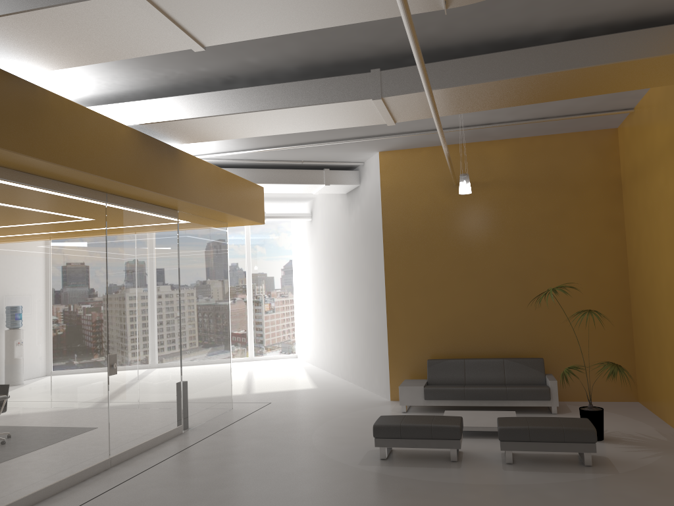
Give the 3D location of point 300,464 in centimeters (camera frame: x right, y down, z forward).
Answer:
(-42, 243, 671)

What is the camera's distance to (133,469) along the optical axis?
6.80 m

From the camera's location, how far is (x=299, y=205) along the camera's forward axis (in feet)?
54.7

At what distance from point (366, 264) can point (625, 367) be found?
4.87 meters

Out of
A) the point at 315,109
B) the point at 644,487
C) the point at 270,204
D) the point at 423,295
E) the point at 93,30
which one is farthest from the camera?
the point at 270,204

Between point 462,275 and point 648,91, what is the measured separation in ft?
13.2

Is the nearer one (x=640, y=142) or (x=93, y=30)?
(x=93, y=30)

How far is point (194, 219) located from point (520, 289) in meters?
5.56

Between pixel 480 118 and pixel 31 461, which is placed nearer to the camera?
pixel 31 461

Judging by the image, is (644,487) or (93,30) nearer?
(93,30)

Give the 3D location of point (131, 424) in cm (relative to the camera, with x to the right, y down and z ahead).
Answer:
(-259, 216, 736)

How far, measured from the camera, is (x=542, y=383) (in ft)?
30.5

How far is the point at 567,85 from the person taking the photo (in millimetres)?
6244

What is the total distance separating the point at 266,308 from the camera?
18008mm

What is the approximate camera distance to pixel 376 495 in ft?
18.3

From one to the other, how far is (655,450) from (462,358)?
11.7 ft

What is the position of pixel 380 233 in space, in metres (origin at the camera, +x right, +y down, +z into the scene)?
(0.80, -0.36, 10.70)

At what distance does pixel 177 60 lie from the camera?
20.5 ft

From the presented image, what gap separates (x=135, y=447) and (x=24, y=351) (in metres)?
2.30

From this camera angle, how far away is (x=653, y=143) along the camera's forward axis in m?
7.82

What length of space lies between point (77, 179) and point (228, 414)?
16.6 ft

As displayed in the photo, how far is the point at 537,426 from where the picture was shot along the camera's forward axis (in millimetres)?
6345

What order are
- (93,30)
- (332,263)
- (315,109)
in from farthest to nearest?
(332,263)
(315,109)
(93,30)
